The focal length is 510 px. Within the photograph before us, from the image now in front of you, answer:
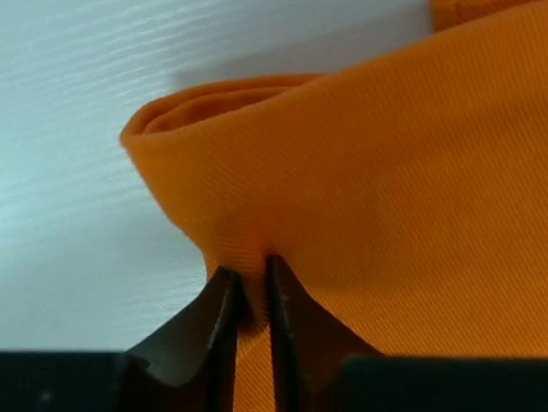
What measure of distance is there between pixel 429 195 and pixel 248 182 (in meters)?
0.050

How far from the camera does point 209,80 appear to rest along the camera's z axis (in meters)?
0.136

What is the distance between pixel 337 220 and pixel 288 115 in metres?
0.035

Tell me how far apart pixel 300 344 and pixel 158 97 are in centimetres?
8.3

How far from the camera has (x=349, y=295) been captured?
0.149m

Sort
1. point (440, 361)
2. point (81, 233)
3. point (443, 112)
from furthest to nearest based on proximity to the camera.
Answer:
point (81, 233), point (443, 112), point (440, 361)

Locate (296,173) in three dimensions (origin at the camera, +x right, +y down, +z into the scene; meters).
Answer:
(0.006, -0.009, 0.133)

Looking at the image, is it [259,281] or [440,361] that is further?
[259,281]

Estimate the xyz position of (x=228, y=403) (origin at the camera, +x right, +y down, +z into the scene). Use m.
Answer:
(-0.010, 0.043, 0.109)

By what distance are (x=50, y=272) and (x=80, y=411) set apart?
13.9 centimetres

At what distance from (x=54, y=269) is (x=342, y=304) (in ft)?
0.298

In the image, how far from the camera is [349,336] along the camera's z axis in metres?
0.091

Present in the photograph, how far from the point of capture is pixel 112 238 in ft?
0.503

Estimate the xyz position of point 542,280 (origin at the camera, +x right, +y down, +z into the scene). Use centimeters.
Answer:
(7.7, 2.1, 14.6)

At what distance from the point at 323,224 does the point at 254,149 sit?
0.104 feet

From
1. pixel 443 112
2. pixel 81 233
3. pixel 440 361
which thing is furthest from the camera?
pixel 81 233

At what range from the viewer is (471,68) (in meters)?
0.125

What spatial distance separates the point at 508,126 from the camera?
13.2cm

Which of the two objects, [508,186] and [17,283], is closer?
[508,186]

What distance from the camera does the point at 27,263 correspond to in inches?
6.20

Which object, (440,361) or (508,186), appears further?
(508,186)

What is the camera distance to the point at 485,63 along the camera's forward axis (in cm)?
12.5

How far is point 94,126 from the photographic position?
5.59 inches
